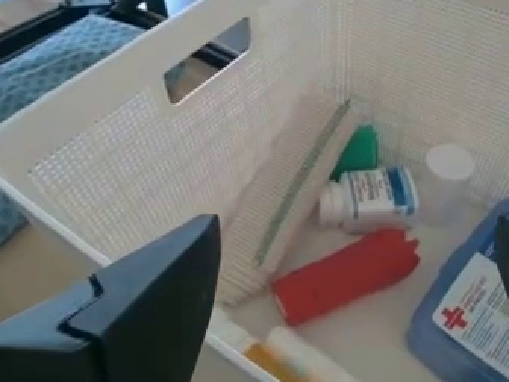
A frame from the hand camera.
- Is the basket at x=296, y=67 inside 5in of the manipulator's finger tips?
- nope
